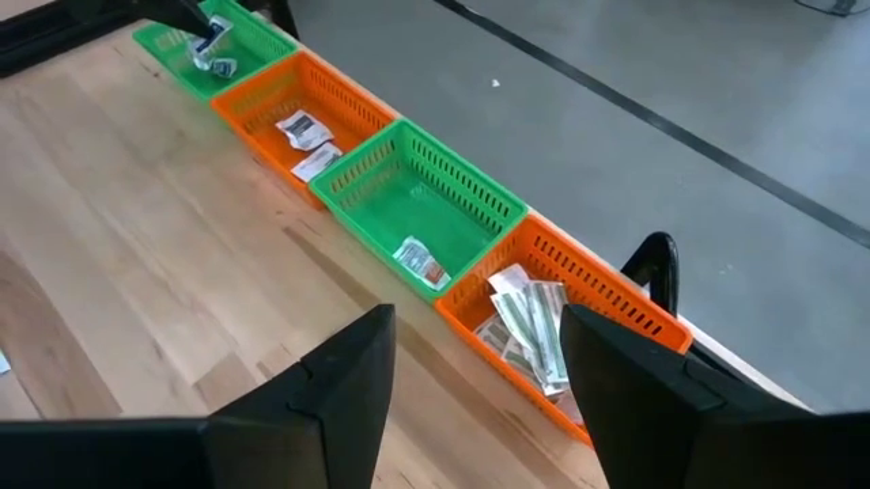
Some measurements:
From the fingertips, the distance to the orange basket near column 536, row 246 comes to 26.7 centimetres.
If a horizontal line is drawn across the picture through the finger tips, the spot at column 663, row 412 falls below it.
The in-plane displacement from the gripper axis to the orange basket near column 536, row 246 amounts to 6.6 centimetres to the right and 7.5 centimetres down.
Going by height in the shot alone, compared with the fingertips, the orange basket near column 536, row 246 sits higher.
